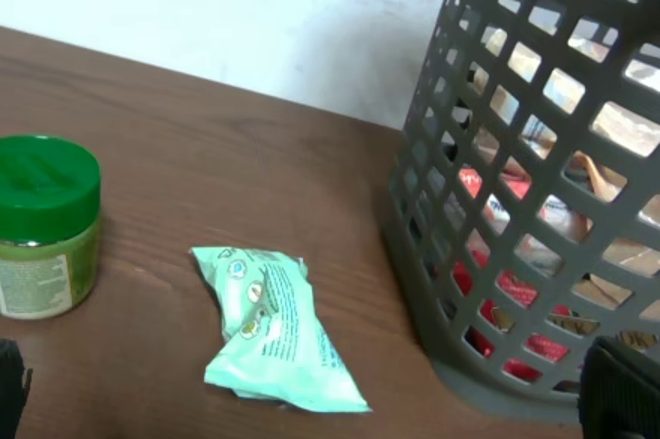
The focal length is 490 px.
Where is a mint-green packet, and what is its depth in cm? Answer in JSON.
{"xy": [276, 361], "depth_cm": 24.1}
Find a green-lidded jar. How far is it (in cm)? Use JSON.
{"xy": [30, 174], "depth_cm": 24.3}
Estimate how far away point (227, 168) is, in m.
0.45
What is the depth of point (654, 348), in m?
0.23
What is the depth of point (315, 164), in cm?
49.8
